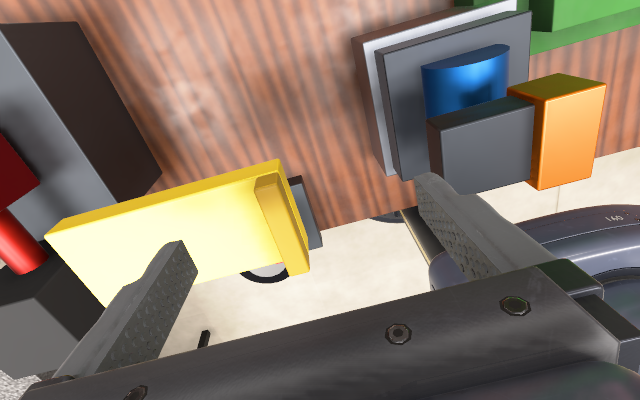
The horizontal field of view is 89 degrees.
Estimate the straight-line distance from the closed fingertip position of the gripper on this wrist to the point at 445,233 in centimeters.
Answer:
6.6

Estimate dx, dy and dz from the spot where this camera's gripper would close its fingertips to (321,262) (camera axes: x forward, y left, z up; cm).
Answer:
(143.0, -1.6, -29.1)

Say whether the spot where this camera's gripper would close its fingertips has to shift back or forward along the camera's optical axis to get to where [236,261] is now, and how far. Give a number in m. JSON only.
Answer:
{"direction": "forward", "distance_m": 0.077}

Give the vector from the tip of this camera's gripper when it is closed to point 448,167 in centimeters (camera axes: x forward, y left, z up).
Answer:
(8.3, -10.3, 3.6)

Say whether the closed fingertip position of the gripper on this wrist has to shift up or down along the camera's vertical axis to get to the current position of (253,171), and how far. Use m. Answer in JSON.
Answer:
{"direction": "up", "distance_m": 0.031}

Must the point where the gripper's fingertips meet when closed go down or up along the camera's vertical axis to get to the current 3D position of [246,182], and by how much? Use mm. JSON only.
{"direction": "up", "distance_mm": 23}

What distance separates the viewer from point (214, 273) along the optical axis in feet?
0.775

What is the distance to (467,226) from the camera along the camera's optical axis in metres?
0.103

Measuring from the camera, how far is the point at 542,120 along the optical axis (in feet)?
0.713

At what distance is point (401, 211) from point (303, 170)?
65.0cm

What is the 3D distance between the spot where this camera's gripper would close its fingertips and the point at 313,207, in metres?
0.365

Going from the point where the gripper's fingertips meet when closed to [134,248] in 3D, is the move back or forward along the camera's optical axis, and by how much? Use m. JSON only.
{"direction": "forward", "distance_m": 0.065}

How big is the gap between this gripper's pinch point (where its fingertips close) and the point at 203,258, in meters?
0.107

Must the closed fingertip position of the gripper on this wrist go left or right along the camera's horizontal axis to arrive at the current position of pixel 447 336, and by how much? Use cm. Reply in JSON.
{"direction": "right", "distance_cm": 3.1}

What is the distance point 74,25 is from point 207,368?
0.457 m

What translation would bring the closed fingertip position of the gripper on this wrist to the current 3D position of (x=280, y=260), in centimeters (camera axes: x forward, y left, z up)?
(8.0, 1.9, -3.1)

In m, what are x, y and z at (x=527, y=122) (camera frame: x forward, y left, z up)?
(0.226, -0.144, 0.054)

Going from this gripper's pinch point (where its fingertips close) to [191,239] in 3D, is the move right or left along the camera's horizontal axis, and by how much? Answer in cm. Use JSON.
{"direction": "left", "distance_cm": 7.8}

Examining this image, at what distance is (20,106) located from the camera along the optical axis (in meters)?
0.303

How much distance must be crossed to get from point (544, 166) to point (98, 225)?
12.03 inches
